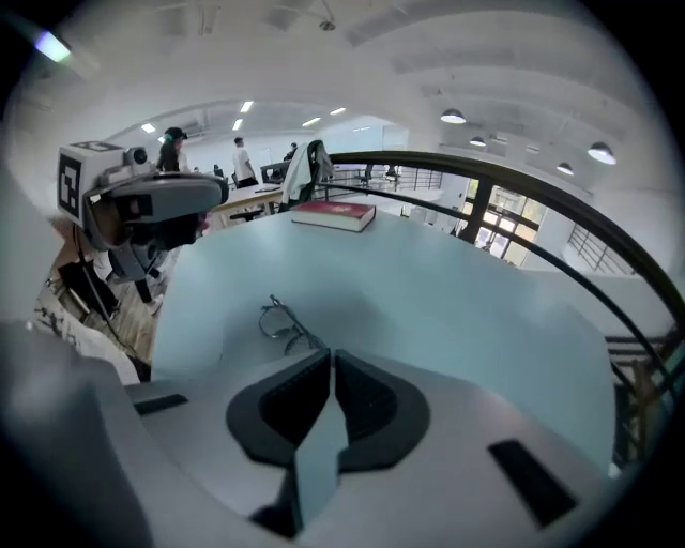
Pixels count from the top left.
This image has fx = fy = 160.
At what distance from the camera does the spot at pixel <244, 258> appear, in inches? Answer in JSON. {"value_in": 15.2}
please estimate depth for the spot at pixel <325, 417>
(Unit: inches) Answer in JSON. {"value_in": 5.3}
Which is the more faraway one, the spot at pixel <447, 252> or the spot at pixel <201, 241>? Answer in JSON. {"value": "spot at pixel <201, 241>"}
